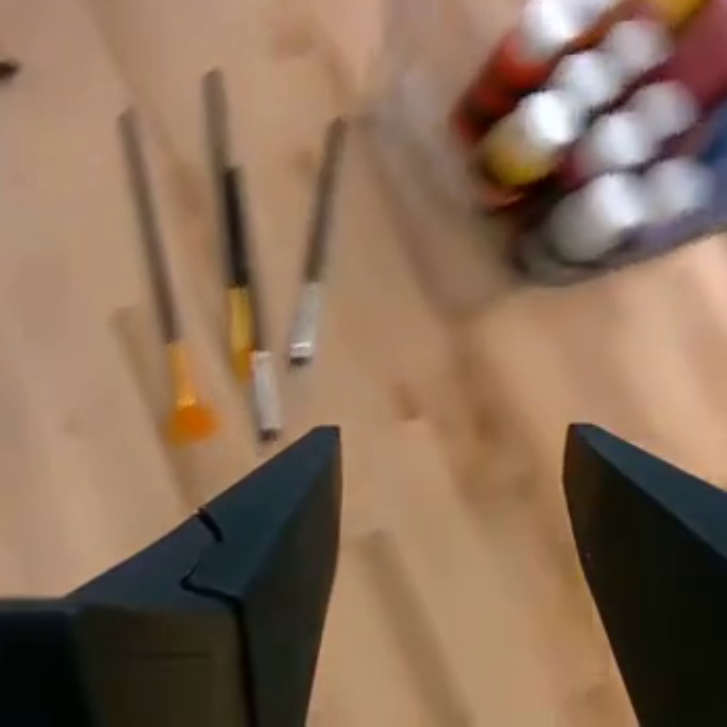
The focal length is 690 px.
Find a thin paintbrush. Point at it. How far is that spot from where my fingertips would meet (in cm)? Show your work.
Where the fingertips would meet: at (471, 460), depth ≈ 10.9 cm
Thin paintbrush: at (251, 356), depth ≈ 35.5 cm
Forward = object depth - fingertip depth = 35.5 - 10.9 = 24.6 cm
Right of the fingertips ≈ -9.0 cm
Down from the fingertips ≈ -1.2 cm
Distance = √(forward² + right² + down²) = √(24.6² + (-9.0)² + (-1.2)²) = 26.2 cm
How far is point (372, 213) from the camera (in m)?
0.396
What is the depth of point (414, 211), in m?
0.404
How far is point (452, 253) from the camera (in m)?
0.405
